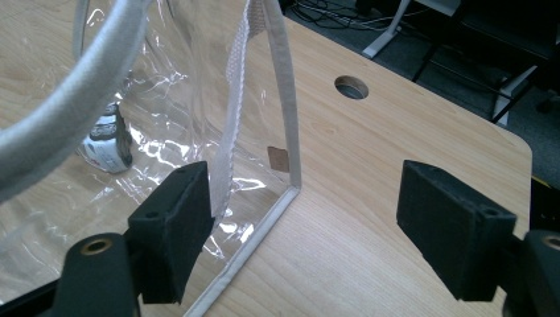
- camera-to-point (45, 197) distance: 236 millimeters
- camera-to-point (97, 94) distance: 60 millimeters
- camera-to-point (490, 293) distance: 69 millimeters
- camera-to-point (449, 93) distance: 1546 millimeters
